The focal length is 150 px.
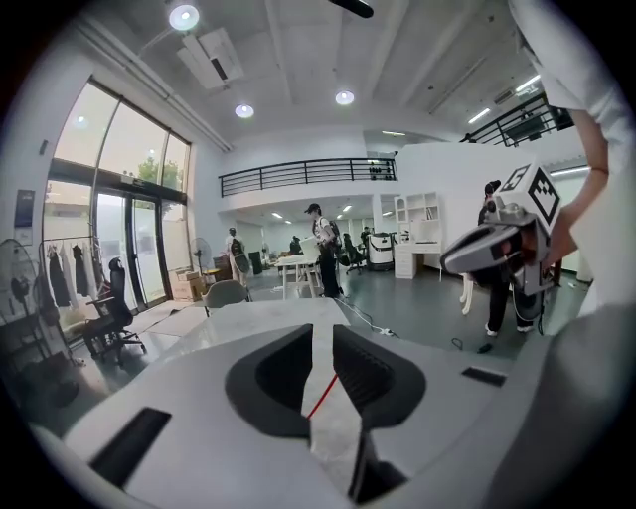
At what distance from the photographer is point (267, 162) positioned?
433.8 centimetres

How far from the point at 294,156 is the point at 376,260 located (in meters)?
4.174

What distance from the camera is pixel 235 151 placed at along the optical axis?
13.960 ft

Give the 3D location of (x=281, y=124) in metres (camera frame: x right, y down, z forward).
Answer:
(-1.283, -4.278, 4.000)

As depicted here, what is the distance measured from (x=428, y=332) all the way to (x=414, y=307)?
637 millimetres

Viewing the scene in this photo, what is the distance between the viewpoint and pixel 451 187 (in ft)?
8.013

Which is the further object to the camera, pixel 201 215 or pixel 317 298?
pixel 201 215

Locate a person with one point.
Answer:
(323, 250)

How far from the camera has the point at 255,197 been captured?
4.374m

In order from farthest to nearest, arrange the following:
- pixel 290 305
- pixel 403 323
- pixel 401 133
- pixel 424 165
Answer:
pixel 401 133 → pixel 424 165 → pixel 403 323 → pixel 290 305

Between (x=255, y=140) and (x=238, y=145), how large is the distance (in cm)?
64.2

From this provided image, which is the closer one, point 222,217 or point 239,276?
point 239,276

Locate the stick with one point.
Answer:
(330, 386)

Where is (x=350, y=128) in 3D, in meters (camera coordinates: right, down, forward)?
(1.031, -4.328, 4.271)

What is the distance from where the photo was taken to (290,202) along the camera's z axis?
461.6cm

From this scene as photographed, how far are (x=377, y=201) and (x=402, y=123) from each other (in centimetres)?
321.7

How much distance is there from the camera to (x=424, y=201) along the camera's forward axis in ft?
9.496

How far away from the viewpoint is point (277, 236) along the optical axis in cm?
682.6

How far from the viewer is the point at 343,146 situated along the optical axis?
437.7cm
